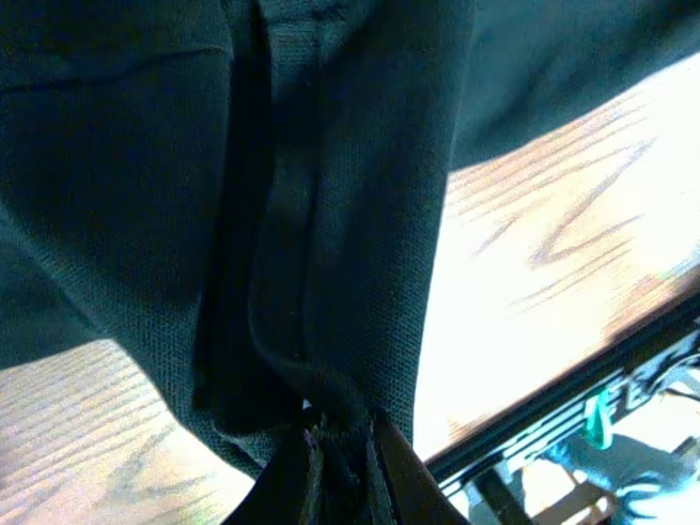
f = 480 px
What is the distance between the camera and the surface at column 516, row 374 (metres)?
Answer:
0.392
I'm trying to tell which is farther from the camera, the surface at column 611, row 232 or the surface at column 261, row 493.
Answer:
surface at column 611, row 232
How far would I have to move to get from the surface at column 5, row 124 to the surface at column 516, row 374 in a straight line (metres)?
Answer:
0.373
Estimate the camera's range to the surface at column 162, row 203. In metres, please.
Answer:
0.161
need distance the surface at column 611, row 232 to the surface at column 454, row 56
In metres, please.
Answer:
0.236
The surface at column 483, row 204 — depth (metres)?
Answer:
0.277
